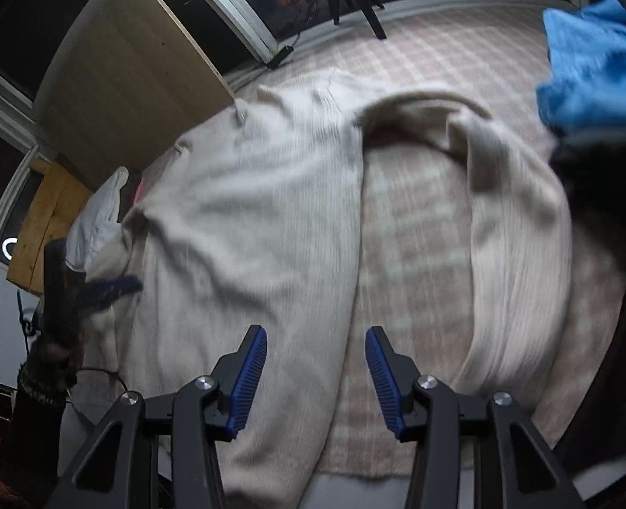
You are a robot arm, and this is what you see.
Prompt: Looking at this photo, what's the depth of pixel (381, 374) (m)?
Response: Around 0.086m.

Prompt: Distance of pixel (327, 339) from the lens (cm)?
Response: I'd say 18.1cm.

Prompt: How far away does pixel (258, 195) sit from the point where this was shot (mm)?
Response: Maybe 272mm.

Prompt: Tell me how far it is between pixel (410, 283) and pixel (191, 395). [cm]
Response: Estimated: 15.3cm.

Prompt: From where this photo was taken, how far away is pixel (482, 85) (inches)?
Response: Pixel (482, 85) sits about 9.1in away.

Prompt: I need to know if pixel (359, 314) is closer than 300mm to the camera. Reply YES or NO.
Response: YES

